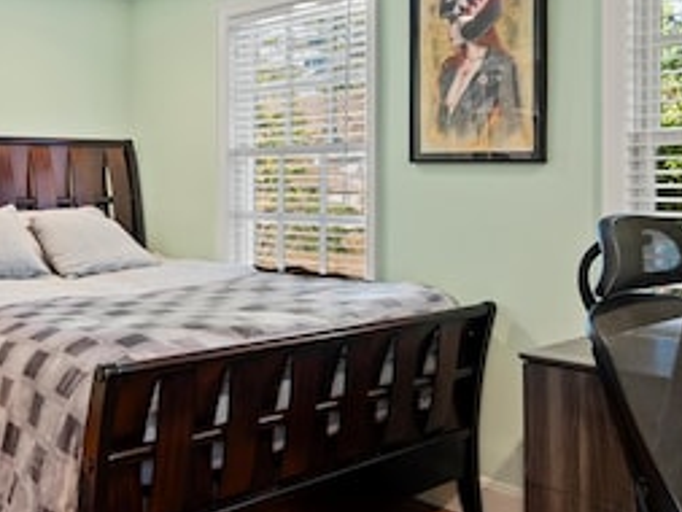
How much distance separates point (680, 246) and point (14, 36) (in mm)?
3646

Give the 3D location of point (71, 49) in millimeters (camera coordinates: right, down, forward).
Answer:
(-1527, -1167, 4605)

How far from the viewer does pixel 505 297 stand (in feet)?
10.8

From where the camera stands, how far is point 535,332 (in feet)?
10.6

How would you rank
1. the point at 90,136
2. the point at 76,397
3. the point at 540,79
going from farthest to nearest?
1. the point at 90,136
2. the point at 540,79
3. the point at 76,397

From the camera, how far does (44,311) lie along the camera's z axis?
9.08 ft

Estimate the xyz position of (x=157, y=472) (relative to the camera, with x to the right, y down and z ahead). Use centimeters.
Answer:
(-49, 57, 226)

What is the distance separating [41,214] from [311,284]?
1500 mm

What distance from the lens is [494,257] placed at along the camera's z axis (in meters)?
3.32

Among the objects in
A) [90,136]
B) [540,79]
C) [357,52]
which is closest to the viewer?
[540,79]

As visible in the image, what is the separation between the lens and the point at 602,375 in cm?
161

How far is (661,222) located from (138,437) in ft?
4.48

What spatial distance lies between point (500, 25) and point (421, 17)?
0.36 m

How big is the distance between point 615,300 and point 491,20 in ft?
5.88

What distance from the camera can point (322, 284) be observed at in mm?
3590

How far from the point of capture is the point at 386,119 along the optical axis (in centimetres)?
365

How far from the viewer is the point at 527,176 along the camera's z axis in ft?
10.5

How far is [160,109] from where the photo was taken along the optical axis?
186 inches

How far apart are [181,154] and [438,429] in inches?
87.5

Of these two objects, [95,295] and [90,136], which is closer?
[95,295]

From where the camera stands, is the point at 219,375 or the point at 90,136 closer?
the point at 219,375

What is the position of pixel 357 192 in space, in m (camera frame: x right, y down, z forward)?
(0.06, -0.29, 3.83)

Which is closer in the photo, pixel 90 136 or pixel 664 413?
pixel 664 413
